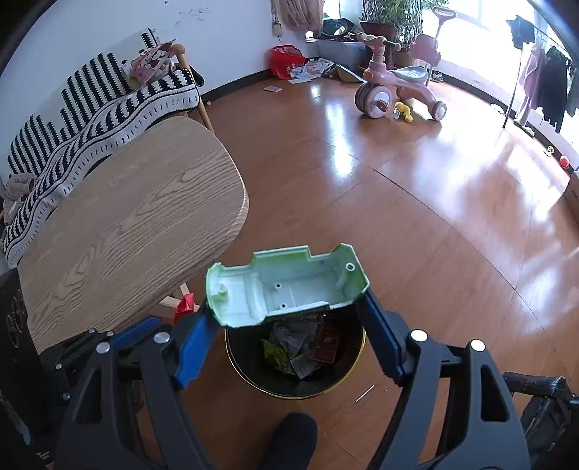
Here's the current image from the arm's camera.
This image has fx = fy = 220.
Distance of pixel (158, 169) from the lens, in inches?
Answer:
The depth is 13.6 in.
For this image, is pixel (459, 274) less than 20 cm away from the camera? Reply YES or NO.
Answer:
NO
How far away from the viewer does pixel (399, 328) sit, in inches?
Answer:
Estimated at 3.0 in.
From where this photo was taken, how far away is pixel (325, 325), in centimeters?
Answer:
I'd say 52.5 cm.
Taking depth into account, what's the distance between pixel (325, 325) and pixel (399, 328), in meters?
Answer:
~0.488 m
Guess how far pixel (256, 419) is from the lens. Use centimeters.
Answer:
It's roughly 46.1 cm from the lens.
